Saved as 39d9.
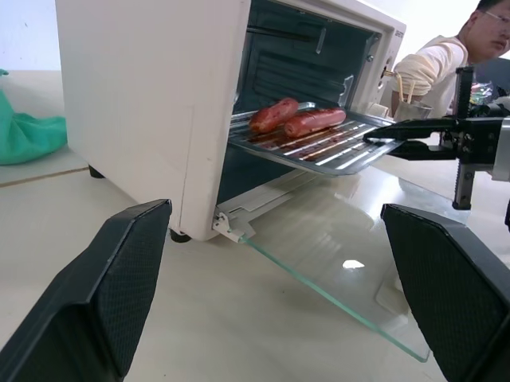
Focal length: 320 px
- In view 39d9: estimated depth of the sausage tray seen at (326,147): 27.1 cm
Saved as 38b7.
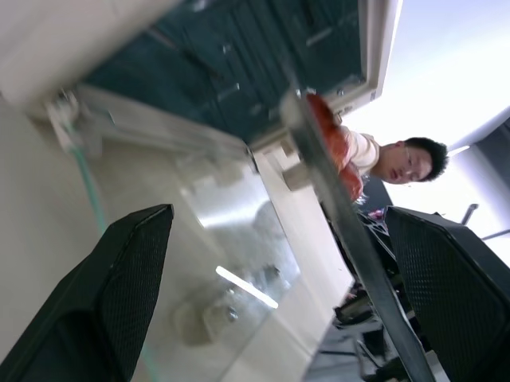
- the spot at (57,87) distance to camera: 13.9 cm
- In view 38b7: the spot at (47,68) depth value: 12.9 cm
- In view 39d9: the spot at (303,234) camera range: 29.6 cm
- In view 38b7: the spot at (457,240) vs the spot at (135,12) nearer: the spot at (457,240)
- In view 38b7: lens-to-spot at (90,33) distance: 11.8 cm
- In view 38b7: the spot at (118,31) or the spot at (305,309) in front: the spot at (118,31)
